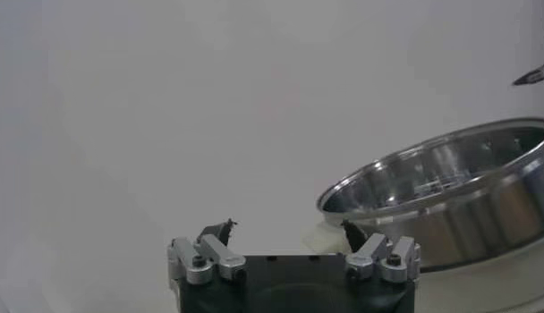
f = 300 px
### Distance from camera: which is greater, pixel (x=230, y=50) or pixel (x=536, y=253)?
Looks like pixel (x=230, y=50).

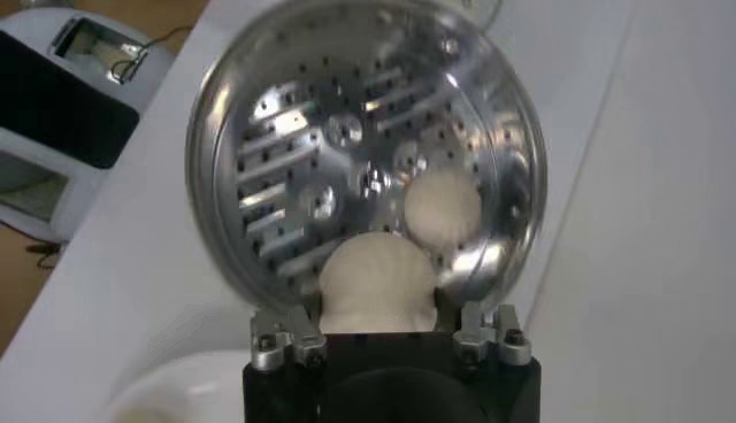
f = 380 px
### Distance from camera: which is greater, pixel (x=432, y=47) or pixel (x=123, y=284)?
Looks like pixel (x=123, y=284).

